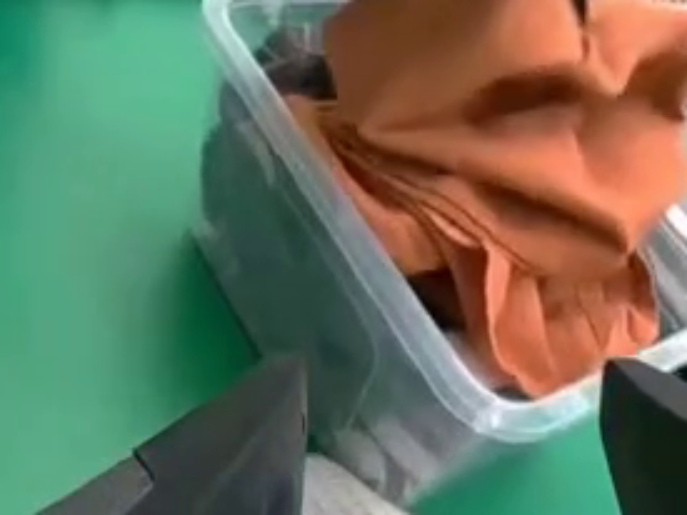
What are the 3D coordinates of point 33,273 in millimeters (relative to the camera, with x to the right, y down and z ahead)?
(-161, 8, 431)

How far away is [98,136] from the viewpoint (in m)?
0.509

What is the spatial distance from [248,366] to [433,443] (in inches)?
5.46

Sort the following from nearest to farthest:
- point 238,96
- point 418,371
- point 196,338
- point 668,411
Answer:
1. point 668,411
2. point 418,371
3. point 238,96
4. point 196,338

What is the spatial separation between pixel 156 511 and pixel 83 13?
0.572 metres

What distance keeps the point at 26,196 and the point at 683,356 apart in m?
0.353

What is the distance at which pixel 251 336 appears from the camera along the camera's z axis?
0.445m

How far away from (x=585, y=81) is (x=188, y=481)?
0.305 metres

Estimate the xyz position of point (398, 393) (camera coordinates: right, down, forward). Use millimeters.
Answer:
(23, 56, 335)

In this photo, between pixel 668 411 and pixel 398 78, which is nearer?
pixel 668 411

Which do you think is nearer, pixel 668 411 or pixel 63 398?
pixel 668 411

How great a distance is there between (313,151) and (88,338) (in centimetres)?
16.2

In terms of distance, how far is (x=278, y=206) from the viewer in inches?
14.76

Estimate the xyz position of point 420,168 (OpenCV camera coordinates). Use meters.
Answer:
(0.034, -0.038, 0.346)

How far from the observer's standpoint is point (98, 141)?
506mm

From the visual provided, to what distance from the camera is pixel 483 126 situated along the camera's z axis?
0.344m

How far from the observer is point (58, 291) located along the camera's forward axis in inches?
16.91

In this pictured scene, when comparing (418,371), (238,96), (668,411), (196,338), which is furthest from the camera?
(196,338)

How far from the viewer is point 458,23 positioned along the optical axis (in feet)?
1.057

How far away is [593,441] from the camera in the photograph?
1.601ft

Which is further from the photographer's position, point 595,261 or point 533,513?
point 533,513

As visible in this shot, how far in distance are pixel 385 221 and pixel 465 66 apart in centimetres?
7.1

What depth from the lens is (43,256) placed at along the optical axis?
0.439 m
